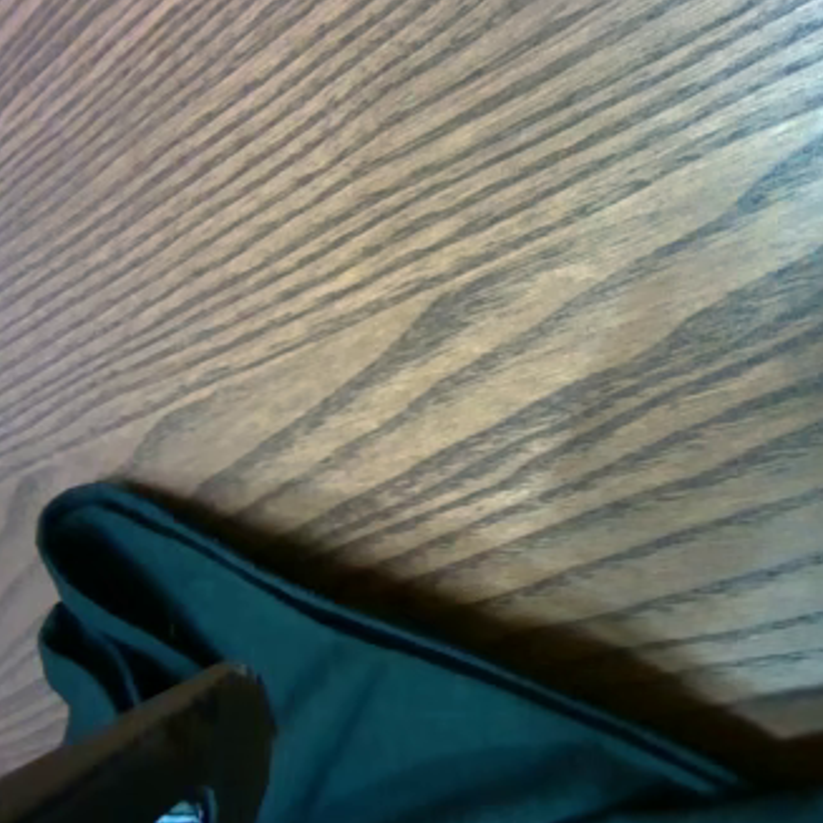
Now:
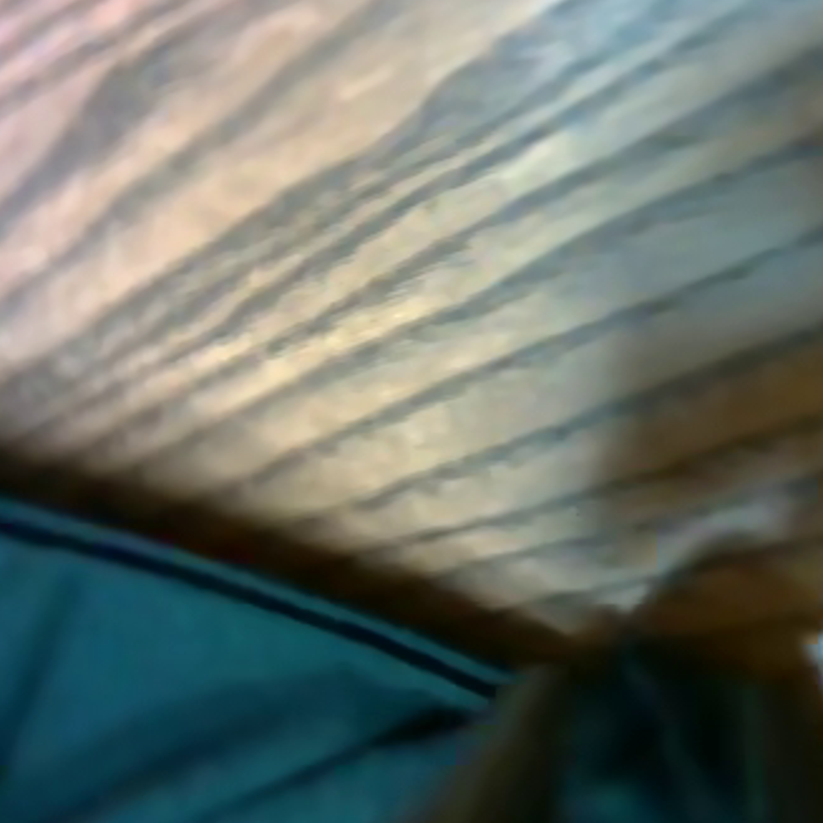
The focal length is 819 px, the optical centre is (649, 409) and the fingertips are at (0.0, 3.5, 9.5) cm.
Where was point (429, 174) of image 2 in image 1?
[673, 383]
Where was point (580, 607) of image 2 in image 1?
[781, 707]
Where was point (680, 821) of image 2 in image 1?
out of view
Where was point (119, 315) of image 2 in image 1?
[428, 466]
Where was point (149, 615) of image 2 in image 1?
[440, 689]
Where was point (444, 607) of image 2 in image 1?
[670, 701]
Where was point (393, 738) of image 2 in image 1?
[634, 806]
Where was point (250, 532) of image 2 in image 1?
[518, 631]
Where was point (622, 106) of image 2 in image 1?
out of view
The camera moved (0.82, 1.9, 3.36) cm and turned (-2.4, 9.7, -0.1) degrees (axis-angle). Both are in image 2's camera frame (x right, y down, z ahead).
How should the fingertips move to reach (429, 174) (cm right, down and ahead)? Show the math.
Match in image 1: (673, 383)
Lens distortion: small
With the camera's turn undone = (673, 383) rotated by (2.4, -9.7, 0.1) degrees = (534, 348)
Parallax in y = 348 - 174 = 174 px
Pixels from centre = 348 - 409 = -61 px
Depth = (focal length · move down - pixels from centre · move ahead) / parallax = (819 · 1.9 - (-61) · 3.36) / 174 = (1556.1 - (-204.96)) / 174 = 1761.06 / 174 = 10.1 cm
Right of the camera = (x - centre x) · depth / focal length = (429 - 649) · 10.1 / 819 = -2.7 cm
Down from the camera = (y - centre y) · depth / focal length = (174 - 409) · 10.1 / 819 = -2.9 cm
From the fingertips = (right, down, depth) - fingertips = (-2.7, -2.9, 10.1) - (0.0, 3.5, 9.5) = (-2.7, -6.4, 0.6) cm
Between the fingers? no
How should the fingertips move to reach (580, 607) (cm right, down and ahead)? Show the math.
Match in image 1: (781, 707)
Lens distortion: small
With the camera's turn undone = (781, 707) rotated by (2.4, -9.7, 0.1) degrees = (640, 665)
Parallax in x = 640 - 580 = 60 px
Pixels from centre = 640 - 649 = -9 px
Depth = (focal length · move right - pixels from centre · move ahead) / parallax = (819 · 0.82 - (-9) · 3.36) / 60 = (671.58 - (-30.24)) / 60 = 701.82 / 60 = 11.7 cm
Right of the camera = (x - centre x) · depth / focal length = (580 - 649) · 11.7 / 819 = -1.0 cm
Down from the camera = (y - centre y) · depth / focal length = (607 - 409) · 11.7 / 819 = 2.8 cm
From the fingertips = (right, down, depth) - fingertips = (-1.0, 2.8, 11.7) - (0.0, 3.5, 9.5) = (-1.0, -0.7, 2.2) cm
Between the fingers? no
